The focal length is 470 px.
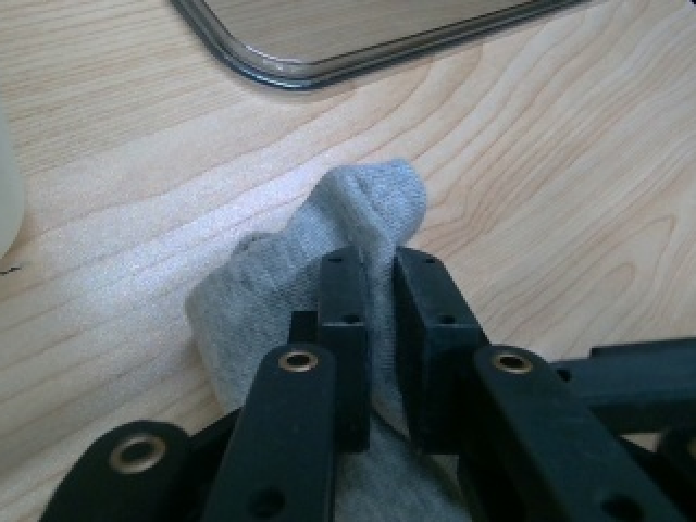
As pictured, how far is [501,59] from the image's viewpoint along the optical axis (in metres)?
0.230

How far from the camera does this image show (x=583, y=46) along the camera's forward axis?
0.267 meters

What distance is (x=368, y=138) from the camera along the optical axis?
173 millimetres

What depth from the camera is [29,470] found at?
95 millimetres

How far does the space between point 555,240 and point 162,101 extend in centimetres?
15.1

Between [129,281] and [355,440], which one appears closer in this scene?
[355,440]

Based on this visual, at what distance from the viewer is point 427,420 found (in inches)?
2.97

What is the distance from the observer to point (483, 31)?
23.5cm

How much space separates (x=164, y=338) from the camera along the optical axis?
11.6 centimetres

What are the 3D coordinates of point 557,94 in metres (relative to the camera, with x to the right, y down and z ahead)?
(0.103, -0.082, 0.235)

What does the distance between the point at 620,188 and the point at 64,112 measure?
0.224m

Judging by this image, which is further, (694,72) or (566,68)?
(694,72)

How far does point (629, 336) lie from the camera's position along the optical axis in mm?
178

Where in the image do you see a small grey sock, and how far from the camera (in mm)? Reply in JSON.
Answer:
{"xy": [359, 201], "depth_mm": 88}

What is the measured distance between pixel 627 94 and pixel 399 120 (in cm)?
15.8

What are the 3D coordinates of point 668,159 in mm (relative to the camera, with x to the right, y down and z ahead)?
(164, -52, 247)

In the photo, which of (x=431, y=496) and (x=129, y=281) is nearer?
(x=431, y=496)

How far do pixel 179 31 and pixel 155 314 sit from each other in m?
0.104
